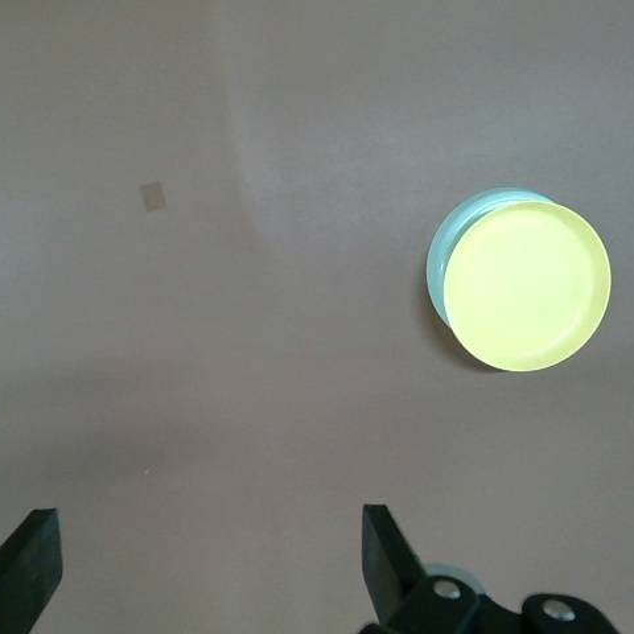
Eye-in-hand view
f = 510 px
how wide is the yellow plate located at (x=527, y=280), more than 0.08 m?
Yep
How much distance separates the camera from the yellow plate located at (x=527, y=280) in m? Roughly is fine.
It's about 0.56 m away.
